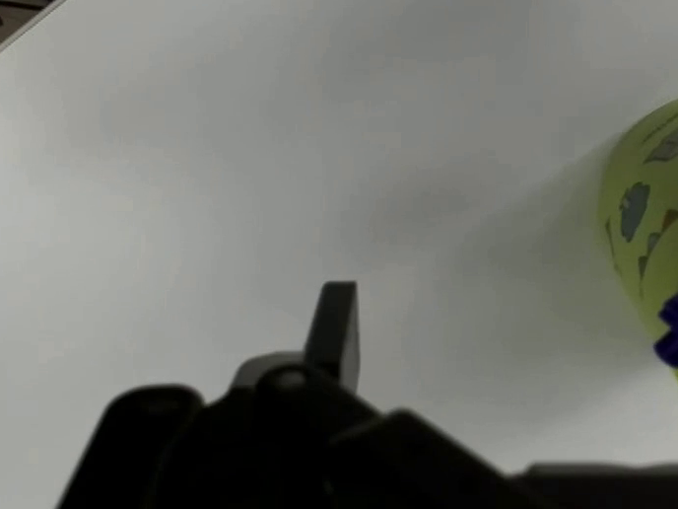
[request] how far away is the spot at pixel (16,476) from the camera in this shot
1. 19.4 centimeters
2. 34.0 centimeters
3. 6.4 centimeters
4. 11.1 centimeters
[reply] 2
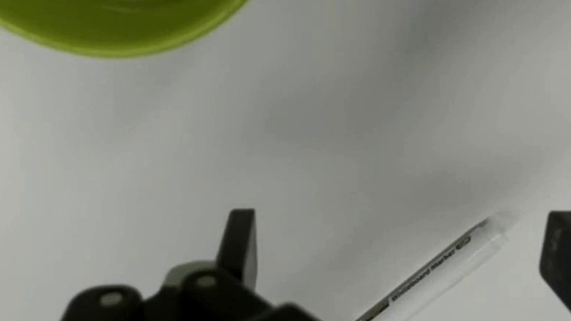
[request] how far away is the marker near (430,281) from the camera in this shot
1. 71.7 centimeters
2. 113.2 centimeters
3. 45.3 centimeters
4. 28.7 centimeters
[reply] 4
